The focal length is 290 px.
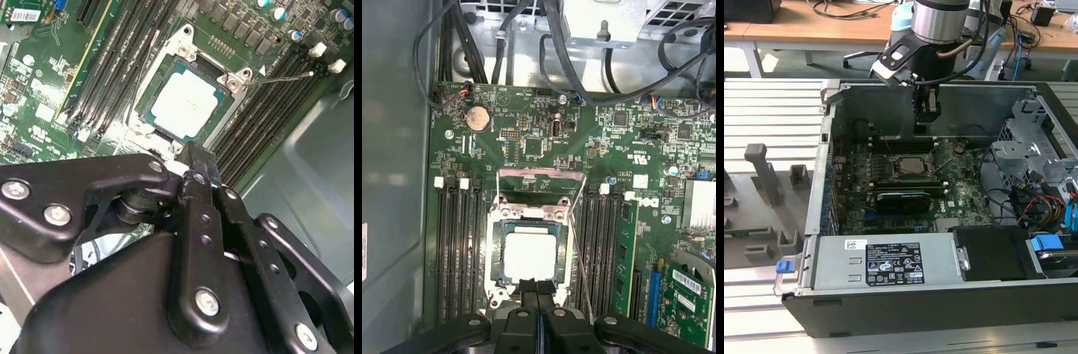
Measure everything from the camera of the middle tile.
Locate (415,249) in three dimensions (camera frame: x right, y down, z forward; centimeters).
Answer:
(-10.0, 5.8, 23.0)

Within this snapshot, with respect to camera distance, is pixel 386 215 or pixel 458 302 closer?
pixel 386 215

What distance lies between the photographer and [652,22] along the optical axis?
0.859ft

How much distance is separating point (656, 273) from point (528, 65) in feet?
0.72

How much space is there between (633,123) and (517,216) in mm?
131

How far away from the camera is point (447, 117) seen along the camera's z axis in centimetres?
24.8

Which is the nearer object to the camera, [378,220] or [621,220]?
[378,220]

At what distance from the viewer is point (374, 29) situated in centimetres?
14.4

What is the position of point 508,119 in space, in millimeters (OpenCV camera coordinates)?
(-27, -50, 253)

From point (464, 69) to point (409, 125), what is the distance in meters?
0.09

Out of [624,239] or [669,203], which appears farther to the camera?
[669,203]

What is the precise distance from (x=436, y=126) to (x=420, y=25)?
0.08 meters

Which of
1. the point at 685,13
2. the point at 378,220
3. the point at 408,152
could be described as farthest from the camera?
the point at 685,13

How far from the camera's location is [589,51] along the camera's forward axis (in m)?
0.27

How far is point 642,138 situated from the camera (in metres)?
0.26

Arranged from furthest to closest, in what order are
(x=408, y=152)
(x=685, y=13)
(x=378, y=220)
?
(x=685, y=13), (x=408, y=152), (x=378, y=220)

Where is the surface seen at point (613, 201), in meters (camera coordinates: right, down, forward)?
(0.065, 0.021, 0.260)

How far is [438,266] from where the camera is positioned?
0.25m

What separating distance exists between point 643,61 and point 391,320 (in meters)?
0.30

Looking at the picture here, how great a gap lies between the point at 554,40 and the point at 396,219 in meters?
0.15

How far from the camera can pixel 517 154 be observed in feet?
0.84

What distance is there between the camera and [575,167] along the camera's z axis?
0.855ft

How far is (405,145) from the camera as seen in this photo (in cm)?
19.8
